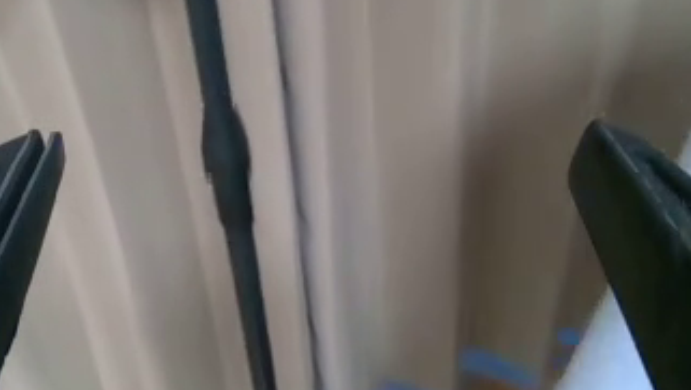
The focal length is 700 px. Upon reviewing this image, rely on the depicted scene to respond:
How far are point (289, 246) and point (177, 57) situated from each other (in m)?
0.33

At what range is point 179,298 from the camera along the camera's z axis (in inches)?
36.30

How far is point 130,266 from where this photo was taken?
860mm

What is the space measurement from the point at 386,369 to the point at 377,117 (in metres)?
0.52

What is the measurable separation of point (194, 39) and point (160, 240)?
1.307ft

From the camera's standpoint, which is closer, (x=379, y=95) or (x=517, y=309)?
(x=379, y=95)

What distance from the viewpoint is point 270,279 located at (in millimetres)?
980

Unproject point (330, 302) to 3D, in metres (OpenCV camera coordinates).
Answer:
(-0.026, 0.155, 1.006)

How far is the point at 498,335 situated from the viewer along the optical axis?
1242 mm

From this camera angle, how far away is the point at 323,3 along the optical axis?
727mm

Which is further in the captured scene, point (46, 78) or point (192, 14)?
point (46, 78)

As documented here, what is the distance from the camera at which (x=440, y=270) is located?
42.01 inches

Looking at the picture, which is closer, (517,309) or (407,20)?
(407,20)

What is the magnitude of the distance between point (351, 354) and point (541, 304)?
35.3 cm

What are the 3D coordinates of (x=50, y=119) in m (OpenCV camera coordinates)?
(-0.311, -0.079, 0.696)

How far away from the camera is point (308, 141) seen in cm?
83.2

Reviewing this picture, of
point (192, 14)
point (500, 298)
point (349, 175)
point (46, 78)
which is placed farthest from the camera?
point (500, 298)

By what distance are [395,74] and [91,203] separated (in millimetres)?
384

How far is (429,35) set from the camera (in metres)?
0.80

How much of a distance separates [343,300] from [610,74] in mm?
473

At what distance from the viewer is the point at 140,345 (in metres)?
0.95

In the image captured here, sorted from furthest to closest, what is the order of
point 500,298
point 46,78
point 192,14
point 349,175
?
point 500,298 → point 349,175 → point 46,78 → point 192,14

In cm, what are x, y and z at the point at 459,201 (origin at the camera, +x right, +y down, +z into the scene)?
(15.2, 0.9, 98.4)
